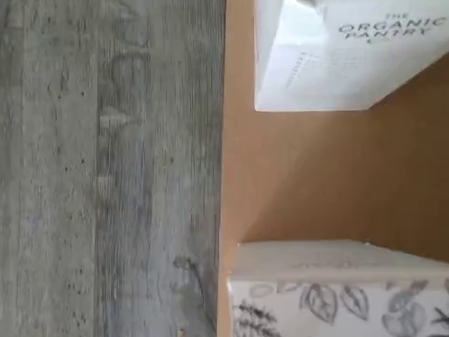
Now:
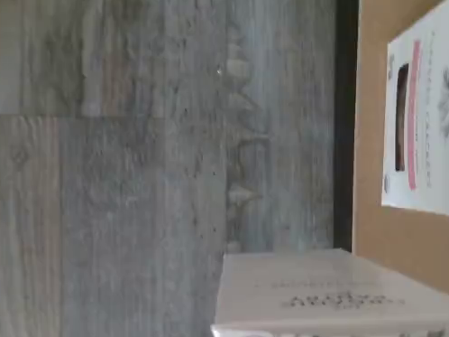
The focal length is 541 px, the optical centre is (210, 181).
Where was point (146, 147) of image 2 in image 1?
[2, 62]
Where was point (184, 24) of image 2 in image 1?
out of view
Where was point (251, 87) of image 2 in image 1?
out of view
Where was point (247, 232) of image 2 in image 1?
[122, 164]
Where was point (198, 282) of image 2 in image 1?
[62, 223]
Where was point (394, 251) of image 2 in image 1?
[272, 166]
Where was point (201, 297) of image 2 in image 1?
[65, 242]
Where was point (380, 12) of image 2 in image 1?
out of view
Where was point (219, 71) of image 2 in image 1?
out of view
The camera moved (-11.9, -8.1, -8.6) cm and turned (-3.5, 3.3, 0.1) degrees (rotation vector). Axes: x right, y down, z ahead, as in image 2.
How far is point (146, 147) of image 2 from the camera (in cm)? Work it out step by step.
Same point in image 1: (2, 62)
Lens distortion: small
Without the rotation = (2, 62) rotated by (3.5, -3.3, -0.1) degrees = (-39, 24)
Disparity in x = -39 - 146 = -185 px
Pixels from centre = -39 - 210 = -249 px
Depth = (focal length × move right - pixels from centre × move ahead) / disparity = (541 × (-11.9) - (-249) × (-8.6)) / (-185) = (-6437.9 - 2141.4) / (-185) = -8579.3 / (-185) = 46.4 cm
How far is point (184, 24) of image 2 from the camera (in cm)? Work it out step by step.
Same point in image 1: out of view, so can't triangulate
Estimated depth ≈ 47.0 cm
